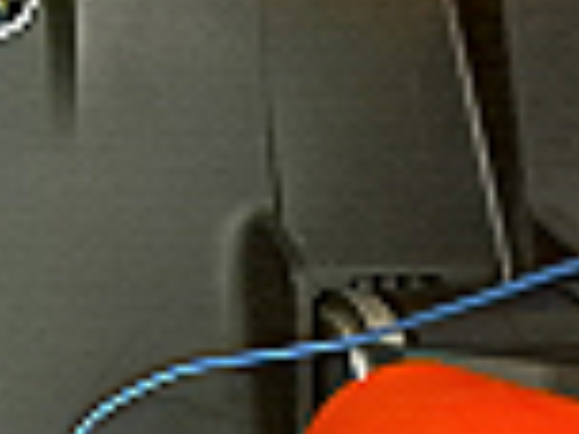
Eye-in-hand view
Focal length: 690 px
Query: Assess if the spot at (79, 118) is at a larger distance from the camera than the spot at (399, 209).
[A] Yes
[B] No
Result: B
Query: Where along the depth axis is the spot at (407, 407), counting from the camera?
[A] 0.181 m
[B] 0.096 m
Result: A
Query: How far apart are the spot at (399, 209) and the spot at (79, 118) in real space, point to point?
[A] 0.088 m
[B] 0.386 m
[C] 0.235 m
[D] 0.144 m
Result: C
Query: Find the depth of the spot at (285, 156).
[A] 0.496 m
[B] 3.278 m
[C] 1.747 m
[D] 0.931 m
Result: A
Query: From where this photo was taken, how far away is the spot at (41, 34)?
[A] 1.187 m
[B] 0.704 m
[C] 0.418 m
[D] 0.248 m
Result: C
